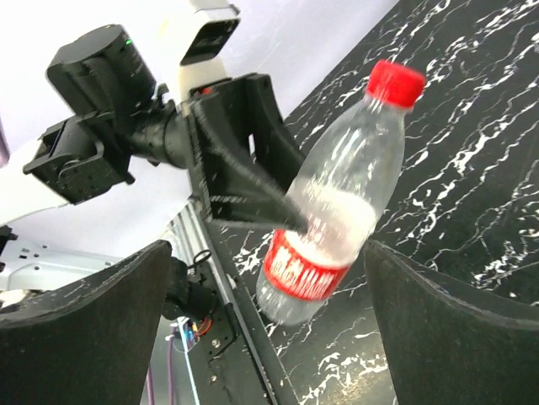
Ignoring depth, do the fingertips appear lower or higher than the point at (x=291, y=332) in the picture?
higher

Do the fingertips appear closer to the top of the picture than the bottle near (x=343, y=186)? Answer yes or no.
no

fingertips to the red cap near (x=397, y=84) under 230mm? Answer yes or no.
yes

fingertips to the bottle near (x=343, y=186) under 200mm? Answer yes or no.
yes

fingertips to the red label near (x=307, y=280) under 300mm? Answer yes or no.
yes

